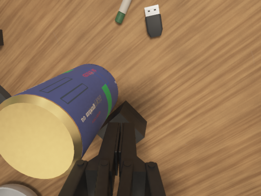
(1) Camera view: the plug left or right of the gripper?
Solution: right
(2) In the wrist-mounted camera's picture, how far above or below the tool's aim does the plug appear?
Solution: up by 8.7cm
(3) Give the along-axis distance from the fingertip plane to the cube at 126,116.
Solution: 3.9cm
